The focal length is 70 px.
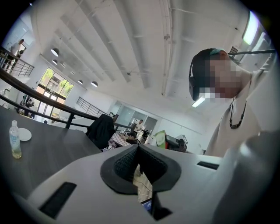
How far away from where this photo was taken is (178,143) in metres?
0.28

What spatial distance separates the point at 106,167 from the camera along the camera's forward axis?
2.51 inches
